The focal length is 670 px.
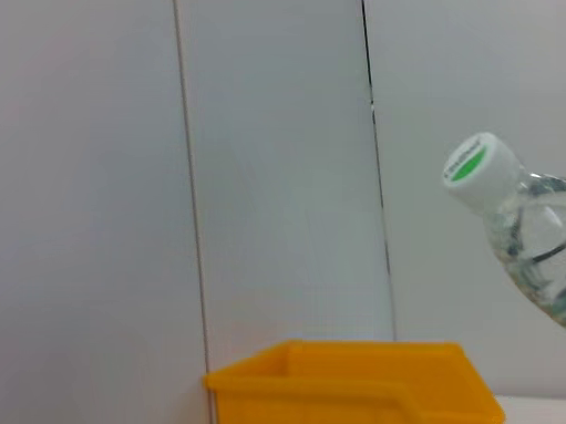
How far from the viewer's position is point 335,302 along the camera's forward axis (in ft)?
2.631

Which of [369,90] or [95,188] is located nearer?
[95,188]

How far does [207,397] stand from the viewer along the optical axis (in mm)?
589

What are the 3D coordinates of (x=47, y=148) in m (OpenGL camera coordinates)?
(-0.161, 0.043, -0.467)

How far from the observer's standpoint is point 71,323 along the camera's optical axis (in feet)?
1.555

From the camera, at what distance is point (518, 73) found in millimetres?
849

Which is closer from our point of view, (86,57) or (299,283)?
(86,57)

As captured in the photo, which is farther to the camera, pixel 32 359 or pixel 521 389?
pixel 521 389

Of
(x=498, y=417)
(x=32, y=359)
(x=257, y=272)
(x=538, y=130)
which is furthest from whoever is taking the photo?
(x=538, y=130)

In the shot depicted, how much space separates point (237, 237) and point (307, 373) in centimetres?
15.3

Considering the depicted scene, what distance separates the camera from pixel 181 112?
0.589m

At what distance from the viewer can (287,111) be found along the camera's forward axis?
74.4 cm

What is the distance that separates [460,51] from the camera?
880 mm

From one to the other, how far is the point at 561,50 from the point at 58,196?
2.089 feet

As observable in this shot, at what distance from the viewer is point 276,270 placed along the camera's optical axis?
2.291ft

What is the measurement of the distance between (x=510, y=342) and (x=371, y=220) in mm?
234

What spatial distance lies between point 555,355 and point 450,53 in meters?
0.407

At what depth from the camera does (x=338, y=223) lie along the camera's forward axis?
2.714 ft

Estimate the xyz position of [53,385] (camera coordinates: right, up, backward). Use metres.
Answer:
(-0.152, -0.116, -0.459)

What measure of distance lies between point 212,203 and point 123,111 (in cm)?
12.6

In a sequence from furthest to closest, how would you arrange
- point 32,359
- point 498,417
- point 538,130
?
point 538,130 > point 498,417 > point 32,359

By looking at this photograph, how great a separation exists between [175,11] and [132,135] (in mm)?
131

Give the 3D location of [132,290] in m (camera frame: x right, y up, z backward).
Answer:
(-0.116, -0.061, -0.524)
